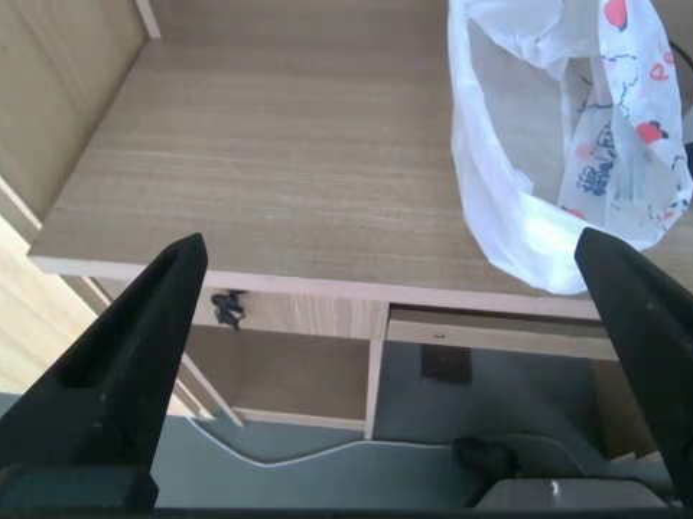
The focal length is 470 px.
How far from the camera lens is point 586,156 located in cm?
46.9

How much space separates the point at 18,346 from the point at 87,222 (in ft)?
1.402

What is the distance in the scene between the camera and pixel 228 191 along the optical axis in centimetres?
45.8

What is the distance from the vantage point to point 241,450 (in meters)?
1.011

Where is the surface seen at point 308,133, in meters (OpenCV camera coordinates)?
(-0.039, -0.131, 0.504)

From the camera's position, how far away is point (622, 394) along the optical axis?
96.5 cm

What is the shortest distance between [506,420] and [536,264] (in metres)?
0.797

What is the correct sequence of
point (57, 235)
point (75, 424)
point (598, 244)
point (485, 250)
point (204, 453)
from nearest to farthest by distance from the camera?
1. point (75, 424)
2. point (598, 244)
3. point (485, 250)
4. point (57, 235)
5. point (204, 453)

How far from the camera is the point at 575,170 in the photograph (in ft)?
1.511

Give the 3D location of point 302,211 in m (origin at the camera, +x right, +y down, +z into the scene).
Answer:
(-0.040, -0.044, 0.444)

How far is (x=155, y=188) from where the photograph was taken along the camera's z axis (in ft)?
1.510

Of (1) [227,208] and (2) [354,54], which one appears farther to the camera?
(2) [354,54]

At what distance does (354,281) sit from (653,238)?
220 mm

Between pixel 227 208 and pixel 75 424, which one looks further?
pixel 227 208

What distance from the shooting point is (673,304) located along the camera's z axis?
9.6 cm

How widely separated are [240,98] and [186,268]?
0.463 m

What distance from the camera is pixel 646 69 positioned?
44.8 cm

